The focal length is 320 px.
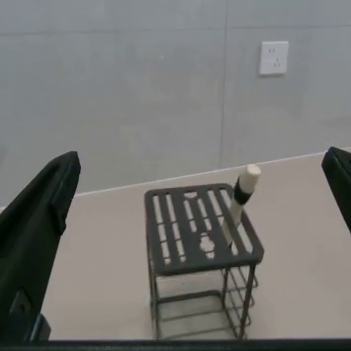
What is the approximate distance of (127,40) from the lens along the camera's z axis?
0.758m

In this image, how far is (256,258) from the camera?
0.325 metres

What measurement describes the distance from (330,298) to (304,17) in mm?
720

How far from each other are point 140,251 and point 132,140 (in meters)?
0.335

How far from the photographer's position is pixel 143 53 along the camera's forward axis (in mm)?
784

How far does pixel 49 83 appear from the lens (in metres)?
0.735

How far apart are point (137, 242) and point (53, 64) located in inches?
17.11

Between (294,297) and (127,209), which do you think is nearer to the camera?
(294,297)

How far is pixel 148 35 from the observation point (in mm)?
771

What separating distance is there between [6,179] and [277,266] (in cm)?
64.6

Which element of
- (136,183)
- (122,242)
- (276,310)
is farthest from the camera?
(136,183)

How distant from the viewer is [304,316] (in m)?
0.488

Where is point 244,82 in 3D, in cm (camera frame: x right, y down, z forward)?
(19.4, -26.1, 90.5)

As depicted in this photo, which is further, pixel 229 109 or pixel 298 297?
pixel 229 109

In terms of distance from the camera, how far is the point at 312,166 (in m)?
1.014

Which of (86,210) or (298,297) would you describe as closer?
(298,297)

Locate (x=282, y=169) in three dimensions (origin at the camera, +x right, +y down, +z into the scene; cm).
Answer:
(33.3, -1.9, 100.1)

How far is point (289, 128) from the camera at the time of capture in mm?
1033

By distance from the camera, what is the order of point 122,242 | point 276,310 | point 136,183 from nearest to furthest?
point 276,310 → point 122,242 → point 136,183

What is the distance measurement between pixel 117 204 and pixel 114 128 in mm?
192

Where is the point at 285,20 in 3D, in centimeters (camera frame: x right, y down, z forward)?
(29.1, -41.3, 85.3)

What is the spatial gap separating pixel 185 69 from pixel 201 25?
112mm

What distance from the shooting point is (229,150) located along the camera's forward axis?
99.1 centimetres
